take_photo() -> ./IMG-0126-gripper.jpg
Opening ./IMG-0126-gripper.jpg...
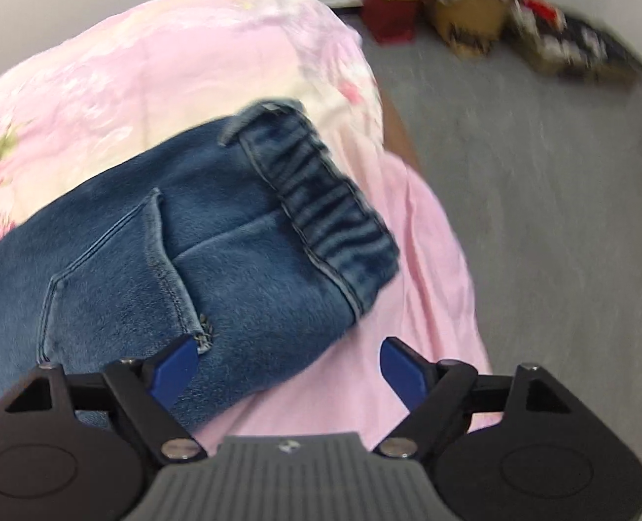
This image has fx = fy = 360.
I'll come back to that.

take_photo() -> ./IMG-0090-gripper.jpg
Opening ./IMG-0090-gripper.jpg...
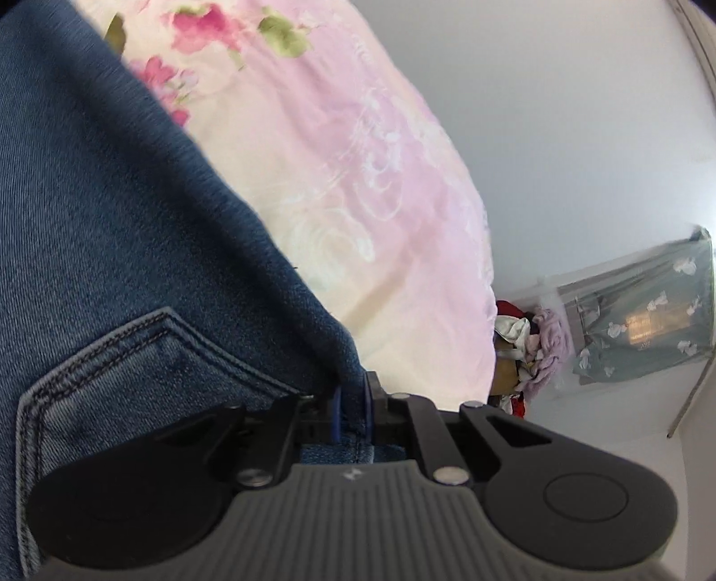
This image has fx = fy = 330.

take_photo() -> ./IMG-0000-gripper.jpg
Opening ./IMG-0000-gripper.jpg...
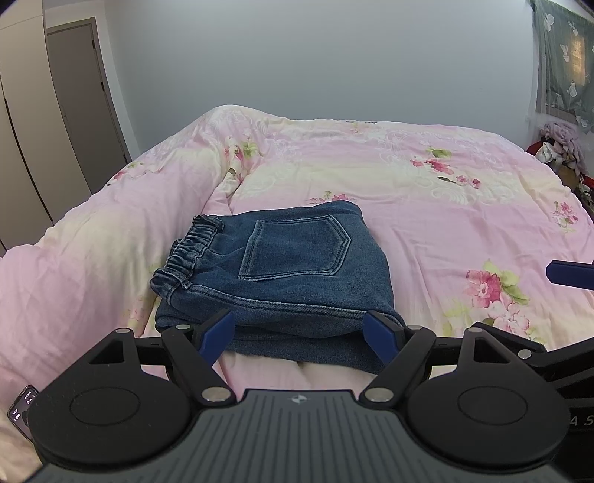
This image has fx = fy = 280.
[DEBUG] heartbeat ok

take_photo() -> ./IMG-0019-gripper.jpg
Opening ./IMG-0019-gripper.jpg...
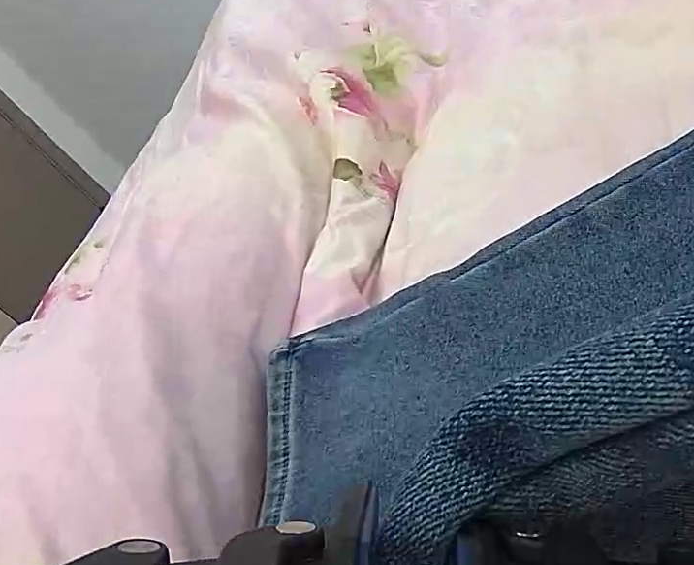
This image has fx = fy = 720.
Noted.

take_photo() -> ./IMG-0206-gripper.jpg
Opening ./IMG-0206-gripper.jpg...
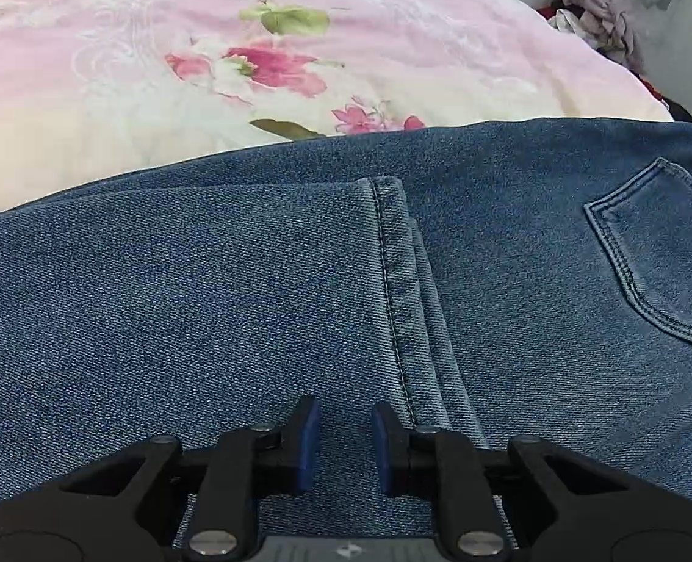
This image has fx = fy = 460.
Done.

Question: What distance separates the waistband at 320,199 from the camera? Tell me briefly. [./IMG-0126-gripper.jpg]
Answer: About 7.7 inches.

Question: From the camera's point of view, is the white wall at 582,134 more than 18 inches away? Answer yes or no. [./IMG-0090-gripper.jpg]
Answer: yes

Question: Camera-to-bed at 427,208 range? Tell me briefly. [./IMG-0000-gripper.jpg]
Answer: That's 19.6 inches.

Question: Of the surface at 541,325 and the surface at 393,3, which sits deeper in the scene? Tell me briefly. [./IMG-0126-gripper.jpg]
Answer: The surface at 393,3 is farther.

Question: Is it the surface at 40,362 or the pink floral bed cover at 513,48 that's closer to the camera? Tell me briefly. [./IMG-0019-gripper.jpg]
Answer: the surface at 40,362

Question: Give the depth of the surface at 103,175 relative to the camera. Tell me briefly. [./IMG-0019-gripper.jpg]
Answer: Somewhere near 120.3 inches.

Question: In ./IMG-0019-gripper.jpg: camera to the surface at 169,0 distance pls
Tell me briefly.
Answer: It's 87.6 inches away.

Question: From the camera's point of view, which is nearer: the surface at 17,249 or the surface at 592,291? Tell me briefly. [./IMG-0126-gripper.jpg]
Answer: the surface at 17,249

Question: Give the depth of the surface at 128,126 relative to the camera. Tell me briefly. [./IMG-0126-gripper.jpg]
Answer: The camera is 12.0 inches from the surface at 128,126.

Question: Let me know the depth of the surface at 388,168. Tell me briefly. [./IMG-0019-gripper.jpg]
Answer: The surface at 388,168 sits about 18.0 inches away.

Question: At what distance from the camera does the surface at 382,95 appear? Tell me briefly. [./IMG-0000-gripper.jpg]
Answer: About 63.7 inches.

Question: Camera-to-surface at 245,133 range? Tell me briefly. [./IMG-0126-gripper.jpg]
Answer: Estimated at 8.1 inches.

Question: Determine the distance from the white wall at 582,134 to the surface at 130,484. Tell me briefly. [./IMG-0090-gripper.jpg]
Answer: Roughly 59.8 inches.

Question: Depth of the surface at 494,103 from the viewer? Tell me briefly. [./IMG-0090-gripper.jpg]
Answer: Roughly 42.4 inches.

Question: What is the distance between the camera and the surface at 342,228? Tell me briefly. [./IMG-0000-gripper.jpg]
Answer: It's roughly 15.3 inches from the lens.

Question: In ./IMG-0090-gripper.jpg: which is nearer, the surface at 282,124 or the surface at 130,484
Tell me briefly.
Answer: The surface at 130,484, it seems.

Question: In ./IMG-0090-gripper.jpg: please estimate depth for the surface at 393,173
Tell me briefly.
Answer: That's 9.3 inches.

